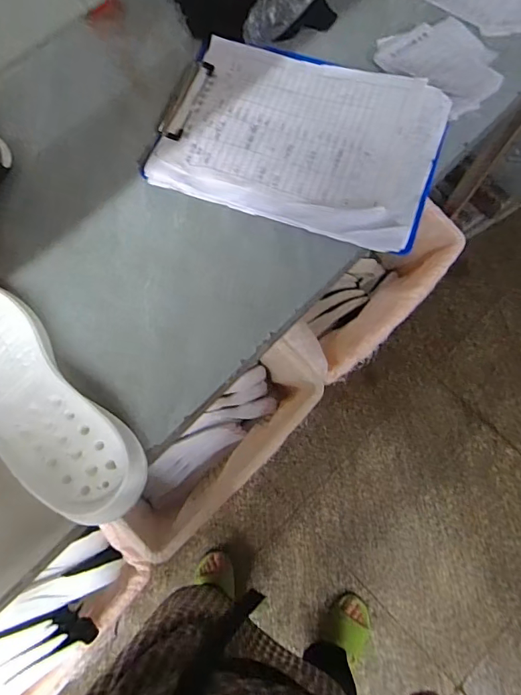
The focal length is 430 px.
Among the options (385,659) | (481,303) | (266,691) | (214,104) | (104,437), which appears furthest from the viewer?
(481,303)

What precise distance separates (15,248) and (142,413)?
0.233 m

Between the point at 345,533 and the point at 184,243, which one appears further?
the point at 345,533

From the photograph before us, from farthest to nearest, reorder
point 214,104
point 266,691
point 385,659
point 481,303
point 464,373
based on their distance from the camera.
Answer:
point 481,303, point 464,373, point 385,659, point 214,104, point 266,691

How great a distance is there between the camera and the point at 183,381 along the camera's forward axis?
1.399 ft

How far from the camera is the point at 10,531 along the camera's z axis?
0.391m

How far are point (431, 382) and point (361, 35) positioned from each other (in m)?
1.078

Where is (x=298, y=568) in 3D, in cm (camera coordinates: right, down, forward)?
(10.9, 63.8, 125.5)

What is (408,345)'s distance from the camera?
141.1 cm

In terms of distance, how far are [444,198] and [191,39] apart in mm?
666

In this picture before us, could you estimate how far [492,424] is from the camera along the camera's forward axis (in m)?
1.343

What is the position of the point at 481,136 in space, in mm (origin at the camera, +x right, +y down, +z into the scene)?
(261, -249, 512)

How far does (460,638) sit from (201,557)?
74.7 cm

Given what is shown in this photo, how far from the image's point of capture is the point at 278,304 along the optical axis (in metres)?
0.450

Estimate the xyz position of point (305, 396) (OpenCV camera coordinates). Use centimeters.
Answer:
(9.2, 9.9, 88.4)

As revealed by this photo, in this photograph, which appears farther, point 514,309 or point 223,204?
point 514,309

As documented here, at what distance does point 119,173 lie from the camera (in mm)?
490

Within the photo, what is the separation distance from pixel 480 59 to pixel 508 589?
130.6 cm

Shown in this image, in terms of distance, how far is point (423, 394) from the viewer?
139.2 centimetres

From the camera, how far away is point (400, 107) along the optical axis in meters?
0.489

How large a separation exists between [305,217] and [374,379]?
1.020 meters

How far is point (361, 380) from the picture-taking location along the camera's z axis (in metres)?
1.403

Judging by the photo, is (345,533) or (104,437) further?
(345,533)
